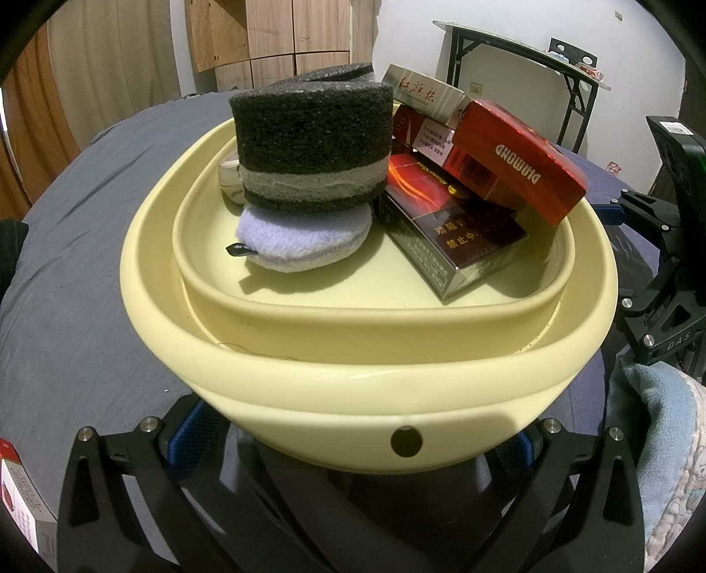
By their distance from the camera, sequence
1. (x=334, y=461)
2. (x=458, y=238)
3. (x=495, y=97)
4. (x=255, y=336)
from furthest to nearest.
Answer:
(x=495, y=97) → (x=458, y=238) → (x=255, y=336) → (x=334, y=461)

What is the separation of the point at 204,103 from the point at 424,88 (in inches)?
15.88

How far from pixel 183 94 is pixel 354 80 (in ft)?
7.52

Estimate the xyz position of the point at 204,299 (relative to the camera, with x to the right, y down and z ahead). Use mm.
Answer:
(-51, 4, 85)

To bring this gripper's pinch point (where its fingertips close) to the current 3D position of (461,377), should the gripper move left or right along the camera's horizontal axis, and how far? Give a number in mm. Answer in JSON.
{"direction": "right", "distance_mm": 24}

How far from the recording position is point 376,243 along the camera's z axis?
5.33 inches

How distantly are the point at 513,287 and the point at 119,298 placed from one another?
216mm

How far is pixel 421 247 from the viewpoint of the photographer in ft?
0.38

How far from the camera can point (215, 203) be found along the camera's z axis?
0.14 metres

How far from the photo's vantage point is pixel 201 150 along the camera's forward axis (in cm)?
14.6

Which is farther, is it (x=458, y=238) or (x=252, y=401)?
(x=458, y=238)

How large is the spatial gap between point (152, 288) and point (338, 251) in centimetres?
7.6

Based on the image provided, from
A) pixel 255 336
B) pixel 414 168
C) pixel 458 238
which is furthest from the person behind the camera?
pixel 414 168

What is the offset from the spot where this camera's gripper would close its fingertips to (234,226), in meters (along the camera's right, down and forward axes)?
(-0.068, -0.072, 0.015)

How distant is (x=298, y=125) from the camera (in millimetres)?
69

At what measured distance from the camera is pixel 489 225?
0.11 metres

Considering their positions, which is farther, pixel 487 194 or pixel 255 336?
pixel 487 194

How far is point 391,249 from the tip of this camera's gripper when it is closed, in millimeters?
58

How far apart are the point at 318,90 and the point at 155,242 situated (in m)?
0.10

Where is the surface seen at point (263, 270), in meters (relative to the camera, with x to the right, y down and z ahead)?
(-0.042, -0.009, 0.126)

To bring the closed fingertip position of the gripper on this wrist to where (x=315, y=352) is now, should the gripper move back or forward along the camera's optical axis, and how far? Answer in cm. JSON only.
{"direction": "back", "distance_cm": 5.0}

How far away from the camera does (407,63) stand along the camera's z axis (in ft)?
4.72

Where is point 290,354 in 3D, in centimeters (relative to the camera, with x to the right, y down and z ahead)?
(-1.9, 2.1, 8.3)

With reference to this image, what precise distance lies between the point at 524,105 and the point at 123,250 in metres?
2.29

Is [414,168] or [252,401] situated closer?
[252,401]

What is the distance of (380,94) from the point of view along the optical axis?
7.1cm

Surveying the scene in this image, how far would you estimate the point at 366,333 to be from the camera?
7.4 centimetres
